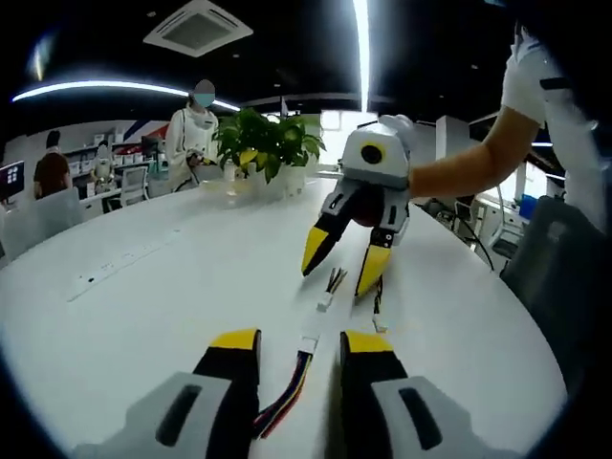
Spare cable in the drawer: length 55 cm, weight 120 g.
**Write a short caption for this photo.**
Yellow-tipped grippers over a white office table

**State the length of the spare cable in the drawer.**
55 cm

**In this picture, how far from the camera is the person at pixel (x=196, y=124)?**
1145 millimetres

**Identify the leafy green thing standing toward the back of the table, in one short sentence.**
It is a plant with broad green leaves.

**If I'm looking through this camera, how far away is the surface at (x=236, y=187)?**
580 millimetres

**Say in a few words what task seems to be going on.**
Handling small wire connectors with grippers

